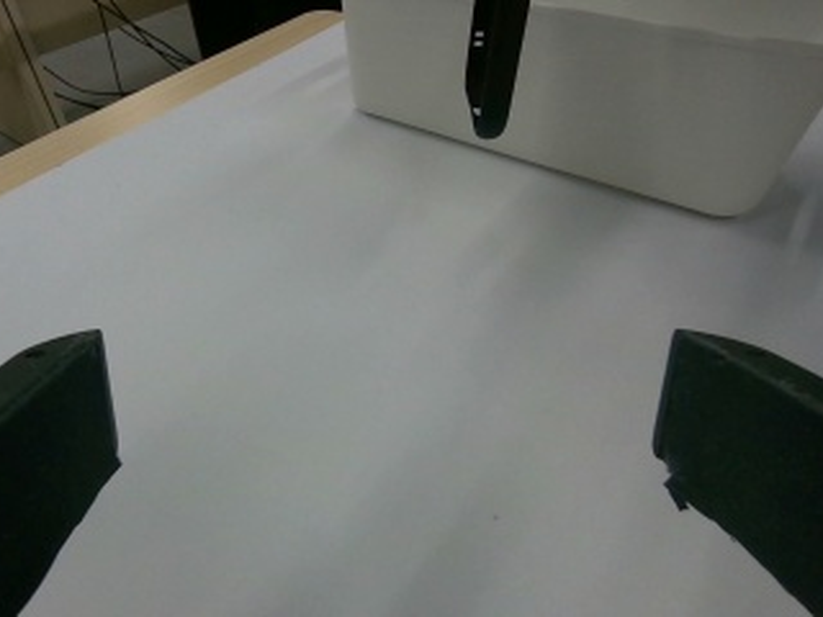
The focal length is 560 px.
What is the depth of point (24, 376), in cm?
7.4
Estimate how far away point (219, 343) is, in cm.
26.3
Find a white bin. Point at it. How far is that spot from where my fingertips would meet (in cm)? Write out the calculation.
Where the fingertips would meet: pixel (387, 345), depth ≈ 11.4 cm
White bin: pixel (628, 132), depth ≈ 30.2 cm
Forward = object depth − fingertip depth = 30.2 − 11.4 = 18.8 cm
Right of the fingertips ≈ 14.8 cm
Down from the fingertips ≈ -10.4 cm
Distance = √(forward² + right² + down²) = √(18.8² + 14.8² + (-10.4)²) = 26.1 cm
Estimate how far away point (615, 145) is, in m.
0.31
